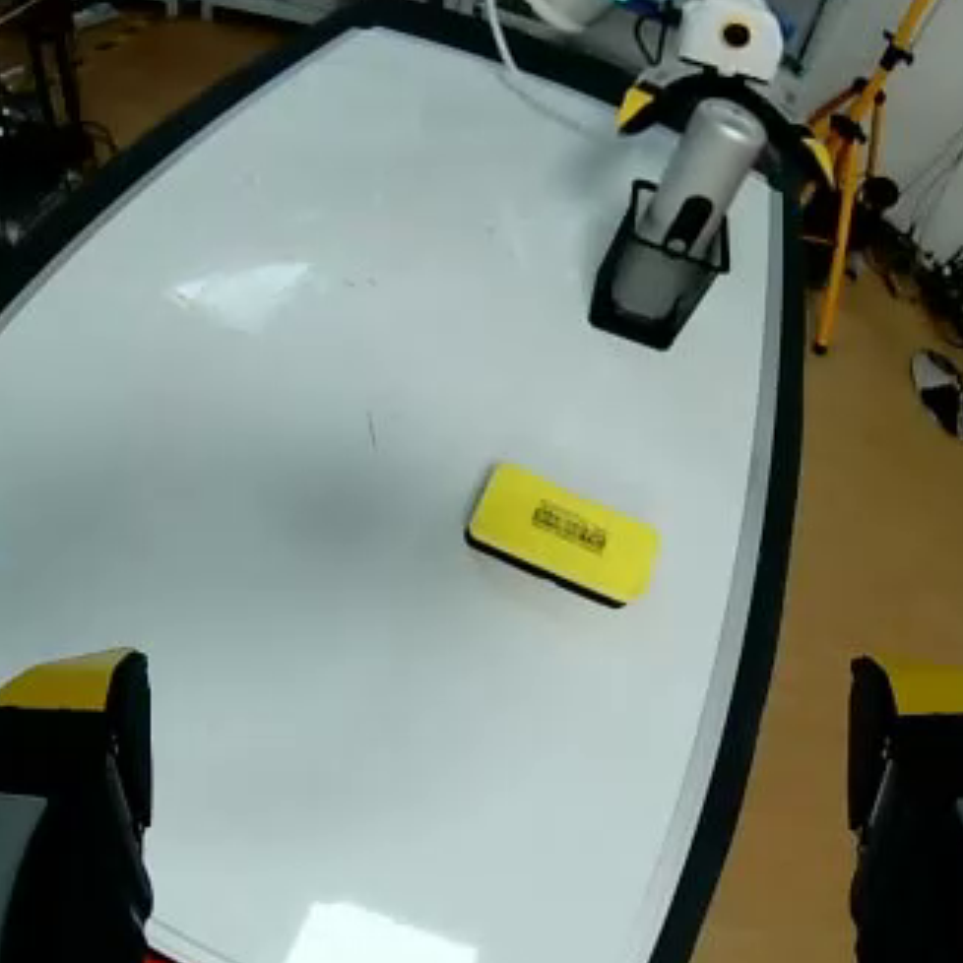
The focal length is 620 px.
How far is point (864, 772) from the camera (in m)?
0.066
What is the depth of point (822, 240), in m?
1.835
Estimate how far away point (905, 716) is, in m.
0.065
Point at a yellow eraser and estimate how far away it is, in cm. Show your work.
Pixel: (559, 536)
Edge pixels: (478, 498), (648, 575)
Apparent size = sqrt((648 - 478)^2 + (575 - 498)^2) = 187 px
True size ≈ 10.9 cm
Distance from the camera = focal length * true size / apparent size = 620 * 10.9 / 187 = 36.1 cm
